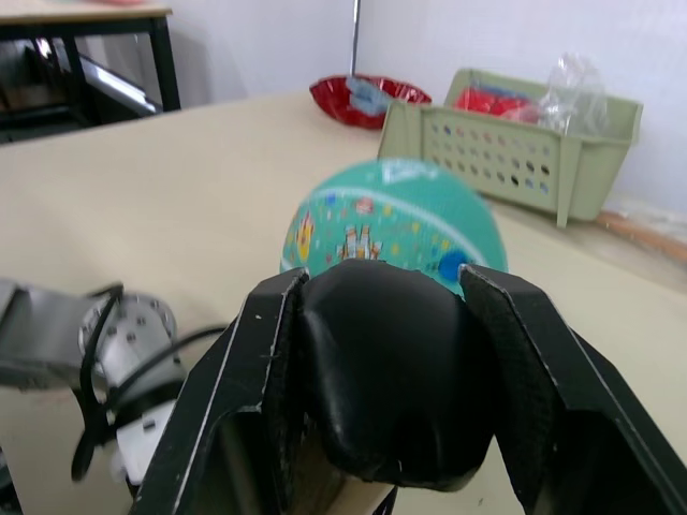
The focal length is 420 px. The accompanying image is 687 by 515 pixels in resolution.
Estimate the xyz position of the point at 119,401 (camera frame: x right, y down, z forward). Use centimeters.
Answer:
(-12.7, 8.3, 23.4)

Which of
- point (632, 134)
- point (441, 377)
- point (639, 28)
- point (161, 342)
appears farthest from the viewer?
point (639, 28)

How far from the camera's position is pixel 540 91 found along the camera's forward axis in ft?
2.179

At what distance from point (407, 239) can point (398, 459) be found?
0.697ft

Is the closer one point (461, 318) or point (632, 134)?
point (461, 318)

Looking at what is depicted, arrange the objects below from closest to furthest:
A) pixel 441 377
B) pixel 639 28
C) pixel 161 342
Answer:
pixel 441 377
pixel 161 342
pixel 639 28

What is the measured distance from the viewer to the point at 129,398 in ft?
0.773

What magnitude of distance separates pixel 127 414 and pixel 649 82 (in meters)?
0.794

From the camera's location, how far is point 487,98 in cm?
69.0

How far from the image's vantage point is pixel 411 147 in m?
0.595

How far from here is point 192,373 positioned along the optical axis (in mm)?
62

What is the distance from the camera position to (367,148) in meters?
0.706

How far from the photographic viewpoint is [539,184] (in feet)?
1.738

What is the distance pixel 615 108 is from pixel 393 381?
71.8 cm

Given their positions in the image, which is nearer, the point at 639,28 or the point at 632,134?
the point at 632,134

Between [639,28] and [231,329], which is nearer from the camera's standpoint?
[231,329]

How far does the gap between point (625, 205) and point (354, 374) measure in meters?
0.622

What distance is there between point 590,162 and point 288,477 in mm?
537

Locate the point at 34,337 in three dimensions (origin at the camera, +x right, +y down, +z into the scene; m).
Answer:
(-0.187, 0.050, 0.250)

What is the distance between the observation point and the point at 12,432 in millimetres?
291

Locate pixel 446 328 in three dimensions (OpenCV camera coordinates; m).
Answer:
(0.018, 0.013, 0.073)

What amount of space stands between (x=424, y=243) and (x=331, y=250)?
0.061 meters

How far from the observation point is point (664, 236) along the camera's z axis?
0.509 meters
